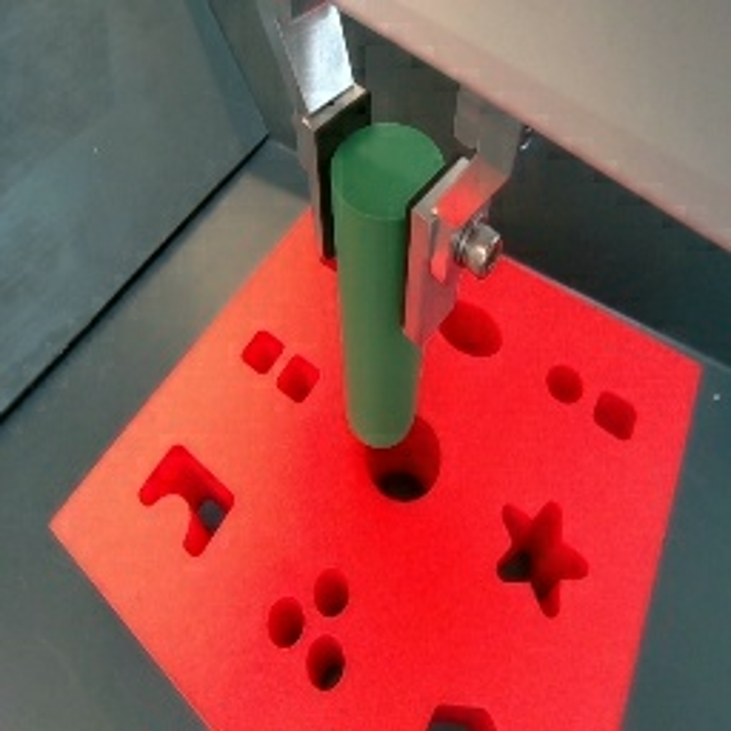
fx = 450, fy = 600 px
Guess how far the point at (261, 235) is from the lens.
35.6 centimetres
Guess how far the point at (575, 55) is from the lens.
6.5 centimetres
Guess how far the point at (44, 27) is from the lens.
31.7 centimetres
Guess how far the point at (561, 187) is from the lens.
29.3 centimetres
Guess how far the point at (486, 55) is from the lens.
7.5 centimetres
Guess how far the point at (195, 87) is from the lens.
37.7 centimetres
